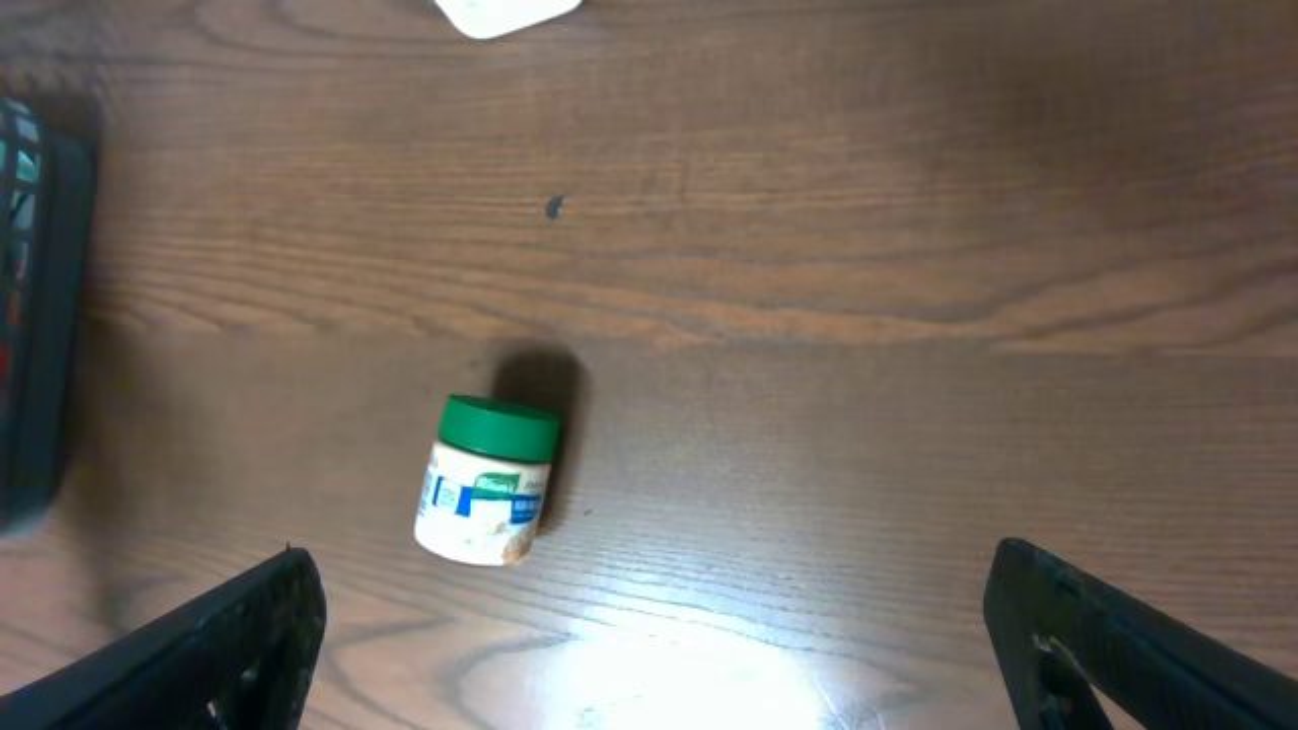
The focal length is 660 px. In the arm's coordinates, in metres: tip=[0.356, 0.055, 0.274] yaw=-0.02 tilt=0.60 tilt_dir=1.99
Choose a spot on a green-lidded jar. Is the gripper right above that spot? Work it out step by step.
Green-lidded jar: pixel (497, 434)
Where the gripper would land: (785, 478)
Error right in the picture ≈ -0.145 m
Error up in the picture ≈ 0.023 m
Picture right, in the arm's axes = (cos(yaw), sin(yaw)) = (cos(-0.02), sin(-0.02)) = (1.000, -0.020)
Picture up, in the arm's axes = (-sin(yaw), cos(yaw)) = (0.020, 1.000)
Move = error right × picture right + error up × picture up = -0.145 × (1.000, -0.020) + 0.023 × (0.020, 1.000) = (-0.145, 0.026) m
Goal = tip + move = (0.356, 0.055) + (-0.145, 0.026) = (0.211, 0.081) m
Distance to move = √((-0.145)² + 0.026²) = 0.147 m
Lined up (within 0.02 m)? 0.147 ≥ 0.02, so no
